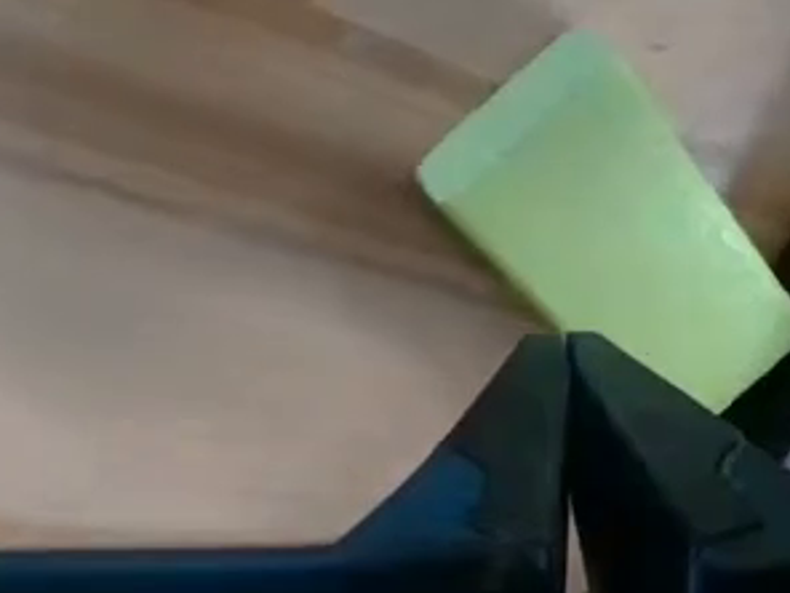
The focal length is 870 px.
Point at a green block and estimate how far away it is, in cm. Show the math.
Position in the image: (561, 174)
Edge pixels: (541, 311), (697, 173)
Size in pixels = √((697 - 541)² + (311 - 173)²) = 208 px
Real size ≈ 3.1 cm
Depth = focal length · real size / size in pixels = 870 · 3.1 / 208 = 13.0 cm
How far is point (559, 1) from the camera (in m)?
0.126
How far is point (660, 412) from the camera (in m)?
0.081
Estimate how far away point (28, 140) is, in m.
0.110
